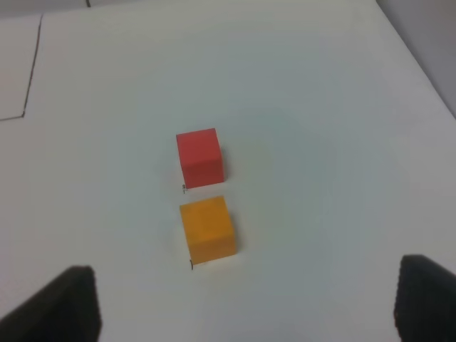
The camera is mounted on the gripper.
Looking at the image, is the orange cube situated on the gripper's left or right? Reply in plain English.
To line up with the orange cube, the gripper must shift left.
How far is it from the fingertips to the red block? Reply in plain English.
The straight-line distance between the gripper tips and the red block is 30 centimeters.
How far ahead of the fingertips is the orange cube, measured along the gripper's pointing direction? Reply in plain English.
To be level with the orange cube, the gripper must still advance 23 centimeters.
